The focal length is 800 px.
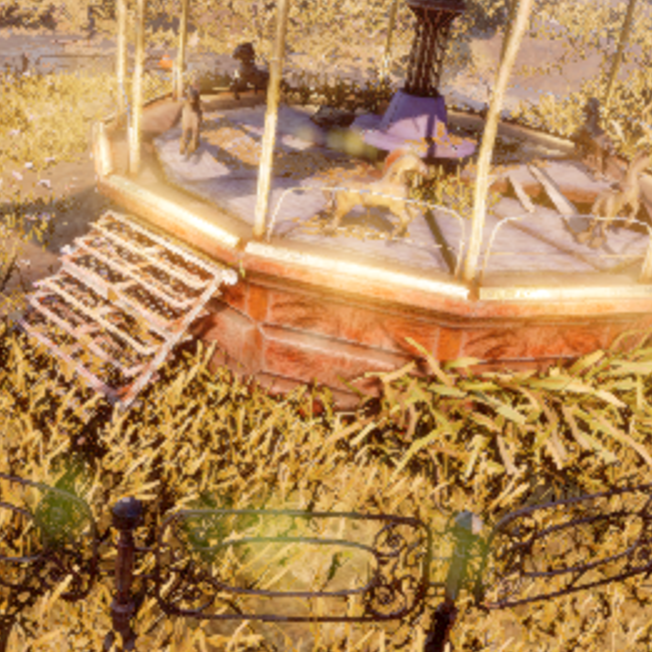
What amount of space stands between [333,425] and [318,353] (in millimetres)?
692

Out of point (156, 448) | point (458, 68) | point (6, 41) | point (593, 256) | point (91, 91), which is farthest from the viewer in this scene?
point (458, 68)

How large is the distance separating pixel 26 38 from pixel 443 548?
22.1 m

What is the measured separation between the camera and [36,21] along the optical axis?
82.6 ft

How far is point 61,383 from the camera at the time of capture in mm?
7304

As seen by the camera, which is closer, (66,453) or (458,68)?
(66,453)

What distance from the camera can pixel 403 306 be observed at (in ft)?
23.1

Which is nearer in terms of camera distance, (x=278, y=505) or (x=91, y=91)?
(x=278, y=505)

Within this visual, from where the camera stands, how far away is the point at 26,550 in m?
5.62

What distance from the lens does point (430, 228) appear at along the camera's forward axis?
335 inches

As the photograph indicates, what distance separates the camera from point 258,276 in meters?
7.21

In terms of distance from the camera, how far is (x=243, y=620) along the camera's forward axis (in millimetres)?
5531

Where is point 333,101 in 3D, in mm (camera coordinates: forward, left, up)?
(12681, -129, 3723)

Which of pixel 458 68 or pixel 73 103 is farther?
pixel 458 68

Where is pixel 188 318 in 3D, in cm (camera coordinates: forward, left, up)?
(711, 121, 11)

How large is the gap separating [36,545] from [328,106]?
8.10 meters

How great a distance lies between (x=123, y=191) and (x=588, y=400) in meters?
4.93

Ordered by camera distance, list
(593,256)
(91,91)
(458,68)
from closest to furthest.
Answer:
1. (593,256)
2. (91,91)
3. (458,68)

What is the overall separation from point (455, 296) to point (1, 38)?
68.9ft

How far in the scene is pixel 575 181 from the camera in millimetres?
10854

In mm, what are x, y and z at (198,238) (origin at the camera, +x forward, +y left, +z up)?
(7259, 1157, 837)

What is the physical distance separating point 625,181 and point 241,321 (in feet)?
14.4

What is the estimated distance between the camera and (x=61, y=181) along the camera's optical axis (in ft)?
39.8
